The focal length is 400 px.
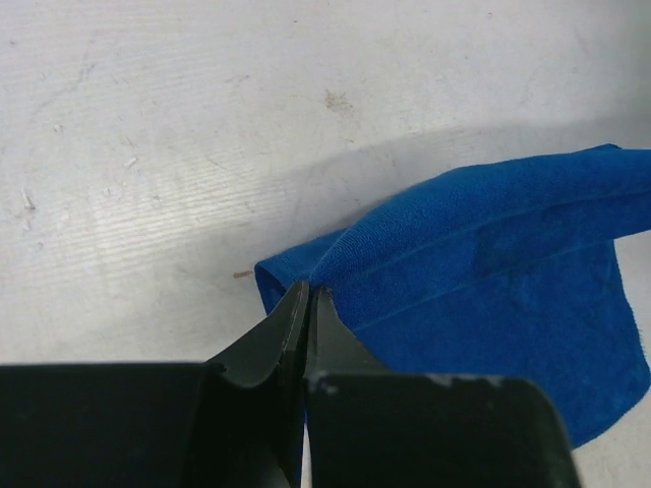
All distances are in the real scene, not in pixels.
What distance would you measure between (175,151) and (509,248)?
240 mm

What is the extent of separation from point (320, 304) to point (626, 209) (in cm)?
28.1

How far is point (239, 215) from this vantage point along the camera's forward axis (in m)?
0.25

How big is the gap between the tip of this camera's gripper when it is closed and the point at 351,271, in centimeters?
2.8

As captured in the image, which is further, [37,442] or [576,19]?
[576,19]

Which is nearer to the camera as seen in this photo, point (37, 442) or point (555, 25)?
point (37, 442)

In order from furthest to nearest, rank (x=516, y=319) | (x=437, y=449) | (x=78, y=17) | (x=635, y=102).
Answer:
(x=635, y=102), (x=516, y=319), (x=78, y=17), (x=437, y=449)

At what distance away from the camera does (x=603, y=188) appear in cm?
23.5

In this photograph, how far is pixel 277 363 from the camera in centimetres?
7.7

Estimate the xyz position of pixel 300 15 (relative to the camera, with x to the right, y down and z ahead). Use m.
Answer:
(-0.015, -0.153, 0.261)

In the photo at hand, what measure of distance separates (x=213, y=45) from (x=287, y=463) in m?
0.25

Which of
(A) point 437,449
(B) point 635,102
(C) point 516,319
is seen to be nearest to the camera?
(A) point 437,449

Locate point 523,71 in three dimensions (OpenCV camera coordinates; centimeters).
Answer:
(15.4, -13.7, 30.6)

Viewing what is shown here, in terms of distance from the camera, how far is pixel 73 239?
0.754 ft

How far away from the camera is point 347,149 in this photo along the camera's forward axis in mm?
271

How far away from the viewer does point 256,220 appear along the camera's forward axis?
10.11 inches

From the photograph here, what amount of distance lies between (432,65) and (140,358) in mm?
278

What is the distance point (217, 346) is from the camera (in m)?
0.25

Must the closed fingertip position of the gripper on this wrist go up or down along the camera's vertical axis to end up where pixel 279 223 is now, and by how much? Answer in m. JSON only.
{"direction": "up", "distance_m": 0.034}

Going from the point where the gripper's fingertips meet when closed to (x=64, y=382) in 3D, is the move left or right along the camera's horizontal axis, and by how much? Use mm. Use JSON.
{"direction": "left", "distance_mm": 16}

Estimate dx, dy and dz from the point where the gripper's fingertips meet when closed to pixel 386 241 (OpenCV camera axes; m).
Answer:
(0.033, -0.020, 0.032)

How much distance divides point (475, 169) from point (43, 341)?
10.26 inches

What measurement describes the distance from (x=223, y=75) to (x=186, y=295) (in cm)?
13.9

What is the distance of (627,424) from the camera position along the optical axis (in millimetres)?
343

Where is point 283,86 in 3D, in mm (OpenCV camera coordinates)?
(-26, -105, 258)

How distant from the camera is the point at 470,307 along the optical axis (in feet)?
0.96

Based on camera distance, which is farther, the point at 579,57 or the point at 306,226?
the point at 579,57
